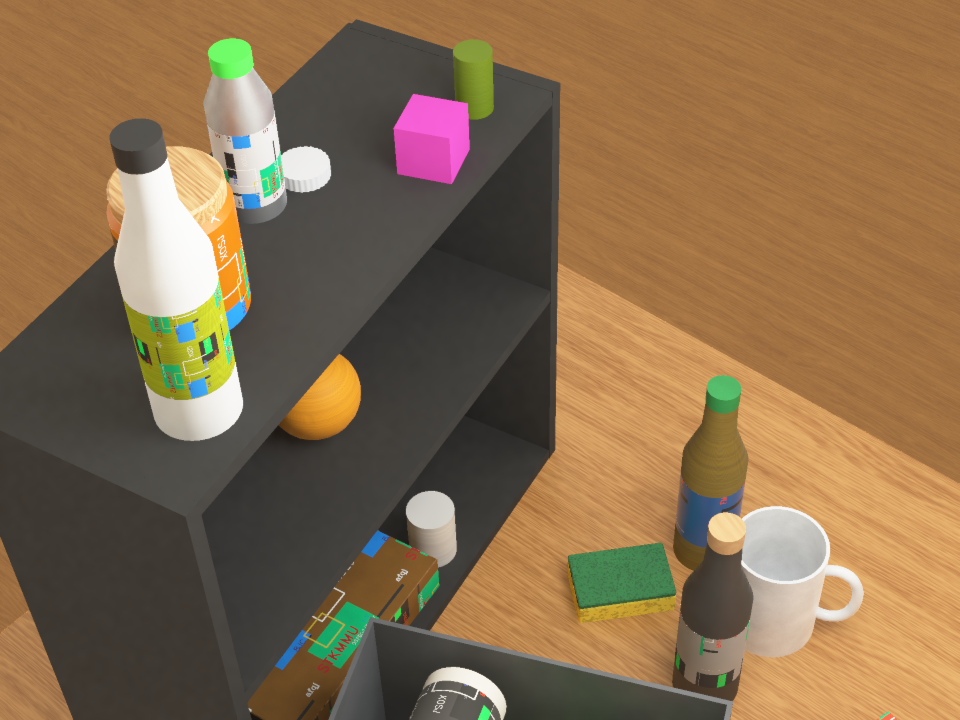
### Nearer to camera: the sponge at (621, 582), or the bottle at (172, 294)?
the bottle

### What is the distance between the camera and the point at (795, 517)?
roughly 4.7 ft

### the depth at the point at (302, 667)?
roughly 4.6 ft

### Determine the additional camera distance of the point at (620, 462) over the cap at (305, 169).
roughly 1.3 ft

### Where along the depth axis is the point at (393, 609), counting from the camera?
roughly 4.7 ft

